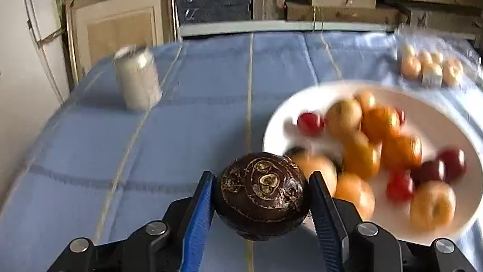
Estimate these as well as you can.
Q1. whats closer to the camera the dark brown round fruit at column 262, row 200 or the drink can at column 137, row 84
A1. dark brown round fruit

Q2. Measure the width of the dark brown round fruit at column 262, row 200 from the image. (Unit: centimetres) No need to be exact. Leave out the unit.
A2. 4

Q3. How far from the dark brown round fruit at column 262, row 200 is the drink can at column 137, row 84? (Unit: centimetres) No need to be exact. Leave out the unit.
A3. 33

